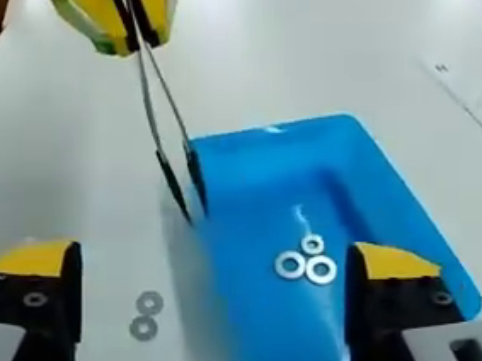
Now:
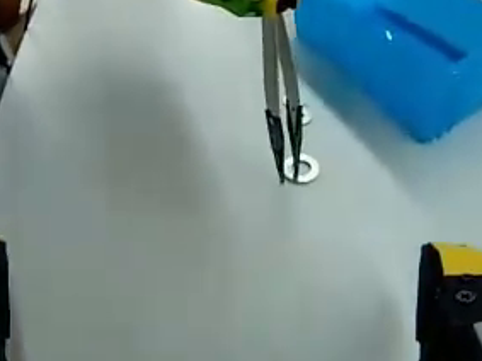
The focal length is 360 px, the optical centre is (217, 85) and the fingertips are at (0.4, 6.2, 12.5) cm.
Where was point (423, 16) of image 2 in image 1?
[367, 204]
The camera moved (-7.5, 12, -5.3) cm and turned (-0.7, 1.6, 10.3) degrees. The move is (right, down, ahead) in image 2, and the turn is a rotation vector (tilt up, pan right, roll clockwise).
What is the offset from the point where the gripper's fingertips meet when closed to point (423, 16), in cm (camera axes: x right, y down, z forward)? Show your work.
Match in image 1: (367, 204)
Lens distortion: too large to triangulate
Depth ≈ 27.8 cm
Right of the camera ≈ 18.3 cm
Down from the camera ≈ -6.1 cm
Offset = (right, down, depth) − fingertips = (18.3, -6.1, 27.8) − (0.4, 6.2, 12.5) = (17.9, -12.3, 15.3) cm
Would closing now pinch that exact spot? no
